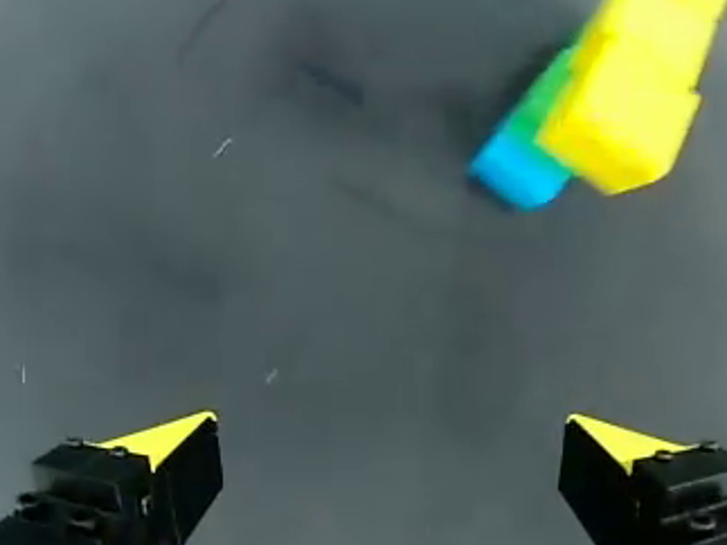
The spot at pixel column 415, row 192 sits 193 mm from the camera.
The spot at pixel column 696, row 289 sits 189 mm from the camera.
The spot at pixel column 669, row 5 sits 101 mm from the camera.
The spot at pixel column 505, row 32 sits 190 mm from the camera.
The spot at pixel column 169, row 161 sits 196 mm from the camera.
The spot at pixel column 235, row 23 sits 194 mm from the camera.
